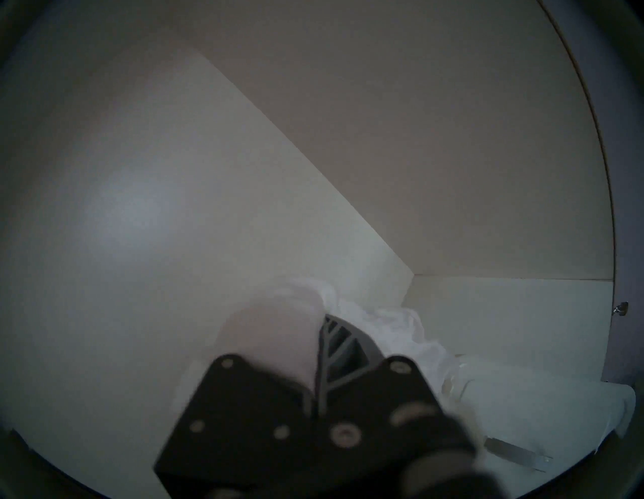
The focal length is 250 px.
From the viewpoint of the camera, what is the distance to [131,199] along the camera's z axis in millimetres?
401

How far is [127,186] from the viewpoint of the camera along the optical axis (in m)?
0.398

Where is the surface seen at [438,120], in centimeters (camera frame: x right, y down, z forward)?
(18.2, -19.1, 34.6)

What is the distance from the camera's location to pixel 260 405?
0.199ft

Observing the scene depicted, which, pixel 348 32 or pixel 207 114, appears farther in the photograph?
pixel 207 114

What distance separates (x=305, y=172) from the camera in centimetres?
58.8

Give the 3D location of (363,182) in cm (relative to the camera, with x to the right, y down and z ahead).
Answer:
(10.4, -14.8, 55.7)

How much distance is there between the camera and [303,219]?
0.580 meters

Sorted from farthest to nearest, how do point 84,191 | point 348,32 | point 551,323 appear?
point 551,323 → point 84,191 → point 348,32

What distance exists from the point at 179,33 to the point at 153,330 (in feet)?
2.043

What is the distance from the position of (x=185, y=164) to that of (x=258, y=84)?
0.732ft

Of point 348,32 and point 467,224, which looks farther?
point 467,224

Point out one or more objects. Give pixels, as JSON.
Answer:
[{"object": "lid", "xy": [542, 407]}]

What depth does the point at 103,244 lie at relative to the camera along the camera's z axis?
0.374m

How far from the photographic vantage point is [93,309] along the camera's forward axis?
35.9 cm

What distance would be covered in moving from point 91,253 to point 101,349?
0.554 ft

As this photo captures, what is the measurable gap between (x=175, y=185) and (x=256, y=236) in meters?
0.186

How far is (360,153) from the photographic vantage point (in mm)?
488
